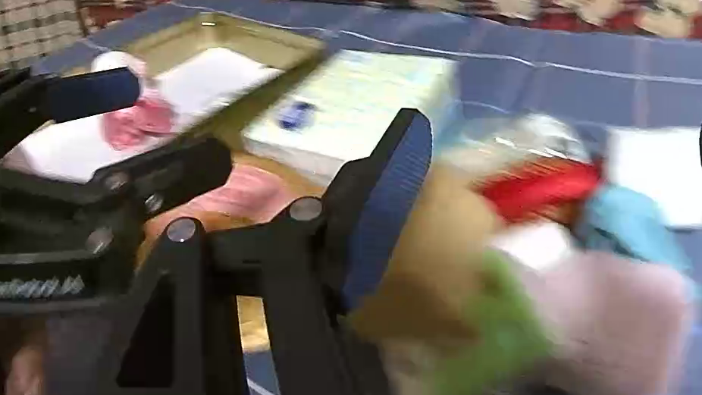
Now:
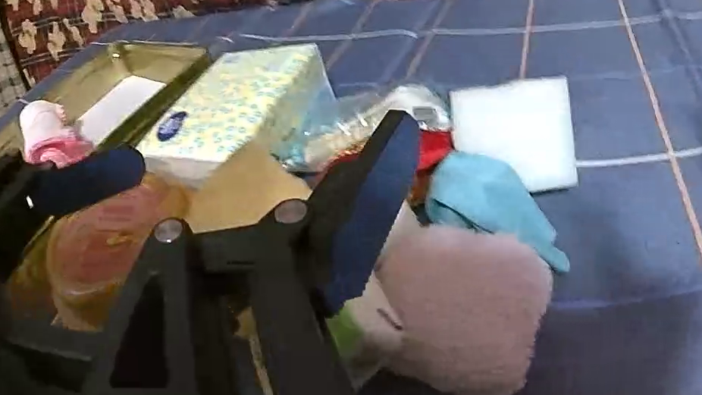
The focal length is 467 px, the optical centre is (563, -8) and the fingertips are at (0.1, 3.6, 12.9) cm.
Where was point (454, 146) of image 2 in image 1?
[608, 180]
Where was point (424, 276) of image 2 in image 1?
[588, 296]
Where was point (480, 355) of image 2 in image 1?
[636, 370]
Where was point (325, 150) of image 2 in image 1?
[466, 166]
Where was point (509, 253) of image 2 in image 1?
[660, 280]
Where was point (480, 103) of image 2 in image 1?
[635, 143]
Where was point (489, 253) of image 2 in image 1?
[644, 279]
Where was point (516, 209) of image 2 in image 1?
[664, 243]
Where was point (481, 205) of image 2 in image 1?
[639, 236]
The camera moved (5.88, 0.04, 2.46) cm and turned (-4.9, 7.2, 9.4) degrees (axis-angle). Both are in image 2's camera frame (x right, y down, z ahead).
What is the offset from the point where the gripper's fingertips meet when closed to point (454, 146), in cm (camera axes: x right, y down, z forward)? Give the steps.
Same point in image 1: (608, 180)
Lens distortion: too large to triangulate
Depth by eye ≈ 21.3 cm
Right of the camera ≈ -5.3 cm
Down from the camera ≈ 7.4 cm
Offset = (right, down, depth) − fingertips = (-5.3, 7.4, 21.3) − (0.1, 3.6, 12.9) = (-5.4, 3.8, 8.4) cm
Would closing now pinch that exact spot? no
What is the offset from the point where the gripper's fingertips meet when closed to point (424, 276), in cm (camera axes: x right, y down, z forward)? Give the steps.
Same point in image 1: (588, 296)
Lens distortion: too large to triangulate
Depth by eye ≈ 14.4 cm
Right of the camera ≈ -5.1 cm
Down from the camera ≈ 10.5 cm
Offset = (right, down, depth) − fingertips = (-5.1, 10.5, 14.4) − (0.1, 3.6, 12.9) = (-5.2, 6.9, 1.5) cm
Would closing now pinch that exact spot? no
